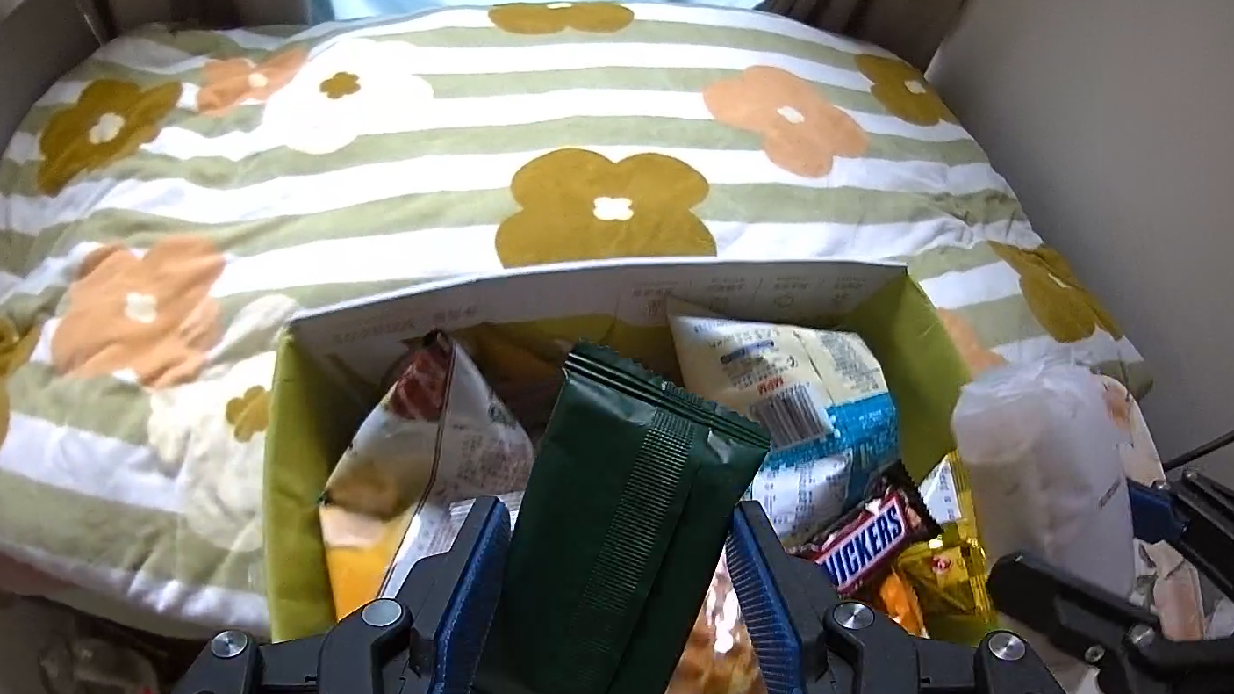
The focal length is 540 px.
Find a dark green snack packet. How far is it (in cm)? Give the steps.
Location: (620, 548)
Endpoints: (516, 523), (706, 587)
Apparent span = sqrt((706 - 516)^2 + (587 - 523)^2) = 200 px
Physical span ≈ 4.4 cm
Depth = focal length * physical span / apparent span = 540 * 4.4 / 200 = 11.9 cm
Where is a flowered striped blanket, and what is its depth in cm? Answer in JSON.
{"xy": [480, 146], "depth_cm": 70.5}
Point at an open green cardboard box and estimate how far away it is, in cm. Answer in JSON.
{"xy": [291, 468], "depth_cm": 18.5}
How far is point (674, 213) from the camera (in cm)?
69.2
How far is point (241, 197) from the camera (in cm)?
60.7
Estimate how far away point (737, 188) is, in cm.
73.6
